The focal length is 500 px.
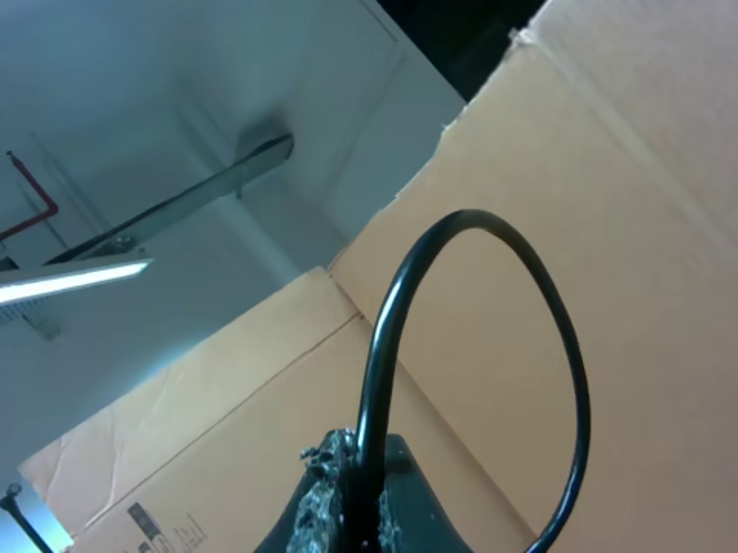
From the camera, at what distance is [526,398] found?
76.7 cm

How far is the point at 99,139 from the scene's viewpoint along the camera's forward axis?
3376 mm

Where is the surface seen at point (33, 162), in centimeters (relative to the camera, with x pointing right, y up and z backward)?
(-213.0, 72.7, -317.3)

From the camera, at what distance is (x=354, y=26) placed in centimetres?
301.8

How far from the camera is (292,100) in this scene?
148.73 inches

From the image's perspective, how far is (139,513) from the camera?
0.834 metres

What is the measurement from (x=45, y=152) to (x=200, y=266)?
4.191ft

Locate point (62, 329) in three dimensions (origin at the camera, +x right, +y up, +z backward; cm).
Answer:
(-217.6, -37.7, -356.1)

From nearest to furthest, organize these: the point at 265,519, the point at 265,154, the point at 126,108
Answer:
1. the point at 265,519
2. the point at 126,108
3. the point at 265,154

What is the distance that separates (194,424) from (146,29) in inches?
112.20

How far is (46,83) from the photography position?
2819 mm

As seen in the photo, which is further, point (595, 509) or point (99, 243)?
point (99, 243)

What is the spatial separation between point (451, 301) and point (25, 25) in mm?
2833

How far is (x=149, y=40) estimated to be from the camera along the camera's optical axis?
302.3 cm

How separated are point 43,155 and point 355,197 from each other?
210.4cm

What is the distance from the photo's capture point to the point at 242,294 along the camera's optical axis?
395.3 cm

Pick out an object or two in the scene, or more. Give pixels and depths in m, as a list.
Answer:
- strip light [51, 283]: 3.253 m
- thin red pipe [39, 188]: 3.273 m

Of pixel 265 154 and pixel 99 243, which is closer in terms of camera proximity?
pixel 99 243
